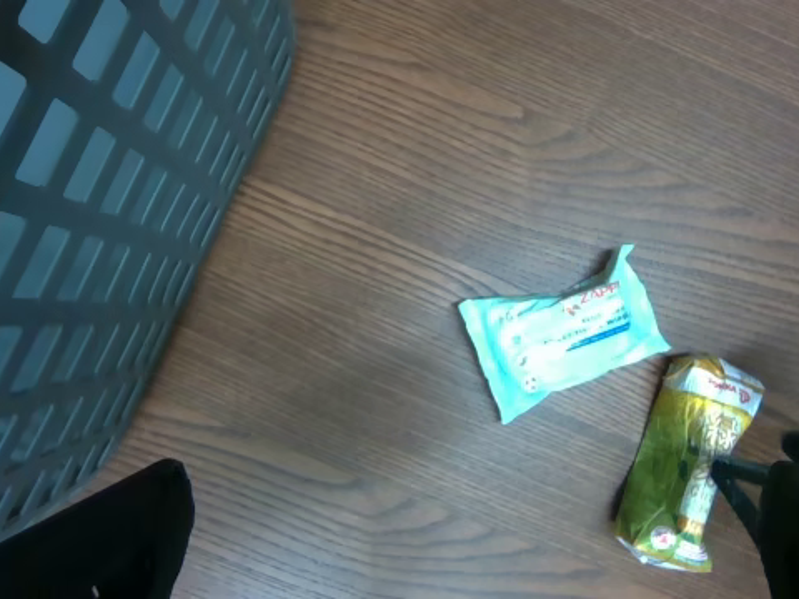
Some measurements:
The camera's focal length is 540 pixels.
sideways offset of the teal packet from fingertips: Right 55 millimeters.
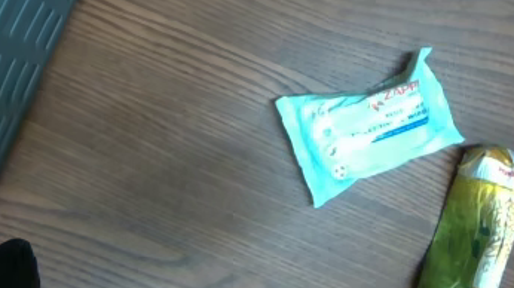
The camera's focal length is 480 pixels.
sideways offset of the teal packet from fingertips: Right 55 millimeters.
